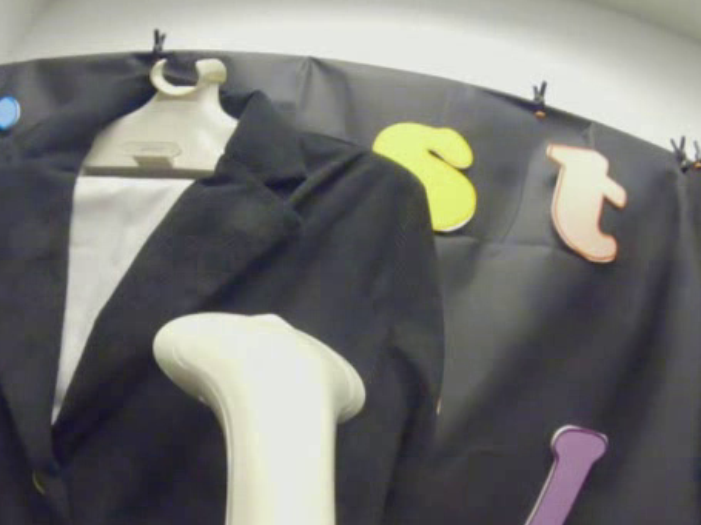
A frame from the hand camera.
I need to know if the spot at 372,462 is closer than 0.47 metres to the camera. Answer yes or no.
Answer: yes
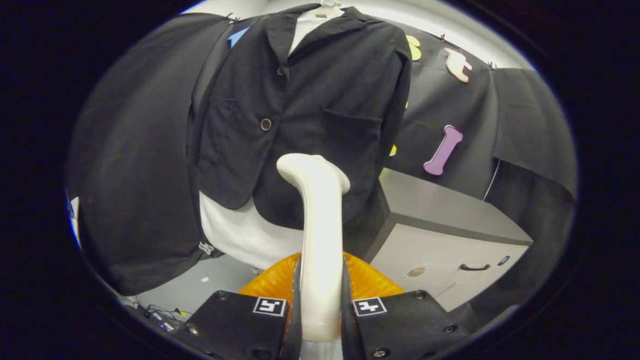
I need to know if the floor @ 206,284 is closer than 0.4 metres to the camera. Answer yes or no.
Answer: no
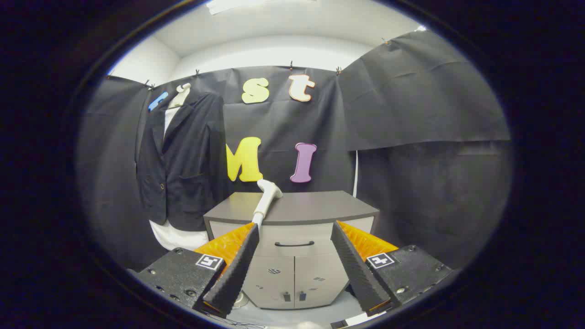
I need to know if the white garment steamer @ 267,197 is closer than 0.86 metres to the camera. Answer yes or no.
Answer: yes
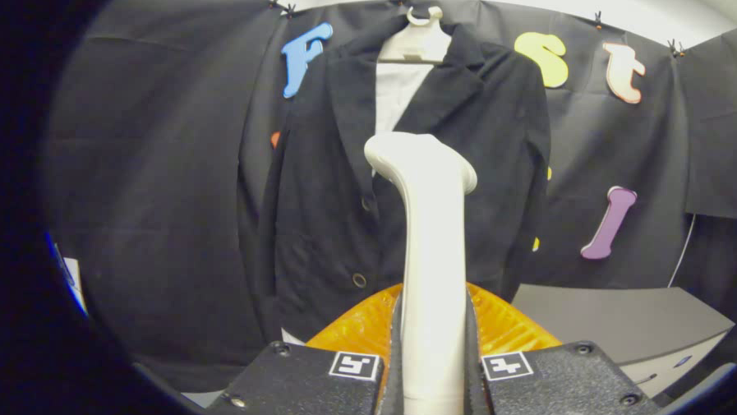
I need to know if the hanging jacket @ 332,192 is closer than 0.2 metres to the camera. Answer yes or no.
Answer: no
